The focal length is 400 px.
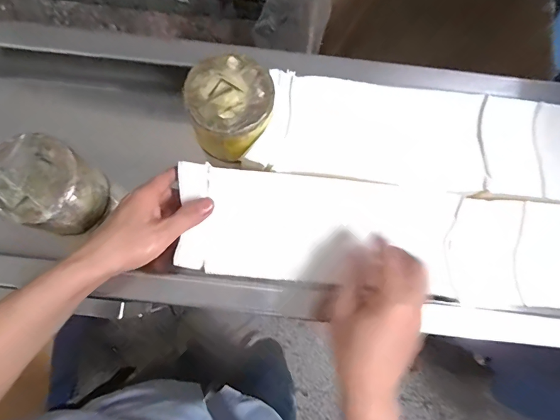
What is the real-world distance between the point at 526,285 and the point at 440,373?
95.0 cm

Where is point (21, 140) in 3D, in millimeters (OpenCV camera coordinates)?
(-264, -71, 401)

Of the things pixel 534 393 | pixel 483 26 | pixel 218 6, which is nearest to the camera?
pixel 483 26

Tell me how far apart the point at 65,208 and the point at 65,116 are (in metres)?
0.558

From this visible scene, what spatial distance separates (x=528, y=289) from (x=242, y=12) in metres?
1.295

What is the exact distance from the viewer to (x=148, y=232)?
0.375 m

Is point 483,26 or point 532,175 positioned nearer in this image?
point 532,175

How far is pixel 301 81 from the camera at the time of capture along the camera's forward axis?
0.463m

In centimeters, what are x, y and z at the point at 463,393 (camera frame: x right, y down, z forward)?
(54.6, 54.9, 123.1)

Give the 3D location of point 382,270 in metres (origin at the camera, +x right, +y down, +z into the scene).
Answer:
(0.096, 0.057, 0.386)

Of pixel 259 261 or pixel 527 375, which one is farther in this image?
pixel 527 375

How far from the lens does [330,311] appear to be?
0.402 m

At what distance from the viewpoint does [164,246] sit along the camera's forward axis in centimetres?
38.4

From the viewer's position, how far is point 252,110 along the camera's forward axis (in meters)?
0.420

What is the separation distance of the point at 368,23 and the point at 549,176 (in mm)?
530

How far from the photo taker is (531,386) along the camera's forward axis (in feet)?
3.653

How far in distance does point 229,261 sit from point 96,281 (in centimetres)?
13.4

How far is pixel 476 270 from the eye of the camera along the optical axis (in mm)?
443

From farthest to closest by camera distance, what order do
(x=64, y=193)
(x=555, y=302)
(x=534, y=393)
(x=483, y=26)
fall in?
(x=534, y=393)
(x=483, y=26)
(x=555, y=302)
(x=64, y=193)

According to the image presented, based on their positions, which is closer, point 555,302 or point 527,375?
point 555,302

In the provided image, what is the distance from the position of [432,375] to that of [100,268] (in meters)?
1.207

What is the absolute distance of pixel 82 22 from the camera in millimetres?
1504

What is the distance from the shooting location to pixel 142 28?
4.900 feet
